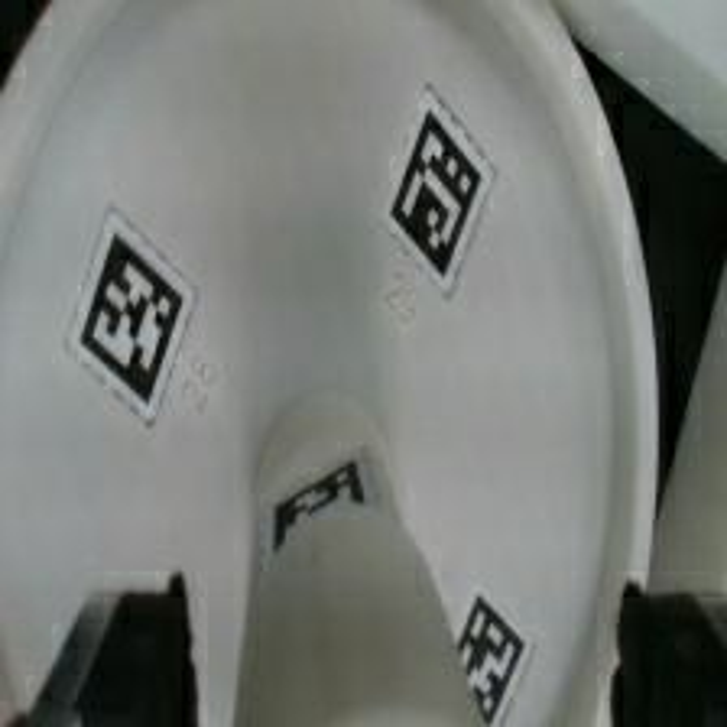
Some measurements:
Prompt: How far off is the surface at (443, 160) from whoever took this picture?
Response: Around 15.0 cm.

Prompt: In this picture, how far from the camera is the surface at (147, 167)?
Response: The depth is 13.7 cm.

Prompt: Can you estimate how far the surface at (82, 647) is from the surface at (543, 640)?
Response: About 14.9 cm, straight-line.

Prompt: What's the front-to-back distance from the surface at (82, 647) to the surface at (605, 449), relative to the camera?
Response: It's 9.8 cm deeper.

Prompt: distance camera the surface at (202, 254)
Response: Looks like 14.2 cm.

